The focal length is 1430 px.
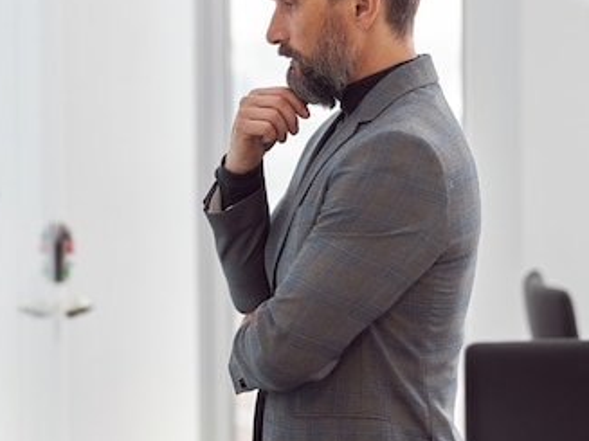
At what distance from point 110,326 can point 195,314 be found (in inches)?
32.2

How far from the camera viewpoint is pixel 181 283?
171 inches

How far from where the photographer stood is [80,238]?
11.5 ft

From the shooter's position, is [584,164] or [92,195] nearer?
[92,195]

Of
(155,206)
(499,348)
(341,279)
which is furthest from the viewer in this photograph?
(155,206)

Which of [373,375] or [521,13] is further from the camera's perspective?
[521,13]

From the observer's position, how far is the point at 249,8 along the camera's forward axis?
4.55m

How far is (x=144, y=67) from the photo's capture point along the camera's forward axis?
3.94 meters

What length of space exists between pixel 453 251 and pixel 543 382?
2.46 feet

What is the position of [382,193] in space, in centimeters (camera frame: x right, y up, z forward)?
(11, 3, 178)

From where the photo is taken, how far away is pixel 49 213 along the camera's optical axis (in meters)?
3.35

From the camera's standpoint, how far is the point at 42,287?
3.35 metres

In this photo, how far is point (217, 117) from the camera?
4.57m

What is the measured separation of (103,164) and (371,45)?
1823 millimetres

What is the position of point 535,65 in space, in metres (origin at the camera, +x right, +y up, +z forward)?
(0.72, 0.46, 4.22)

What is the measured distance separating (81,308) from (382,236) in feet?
5.88

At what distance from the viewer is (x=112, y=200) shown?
370 centimetres

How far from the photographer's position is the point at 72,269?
3.48 m

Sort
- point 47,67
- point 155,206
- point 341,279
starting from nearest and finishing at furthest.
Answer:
point 341,279 < point 47,67 < point 155,206

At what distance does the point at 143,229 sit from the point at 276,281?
2.03 meters

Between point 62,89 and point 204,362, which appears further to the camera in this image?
point 204,362

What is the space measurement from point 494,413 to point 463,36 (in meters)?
2.10

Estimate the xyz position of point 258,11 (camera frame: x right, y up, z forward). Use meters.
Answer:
(-0.12, 0.67, 4.54)
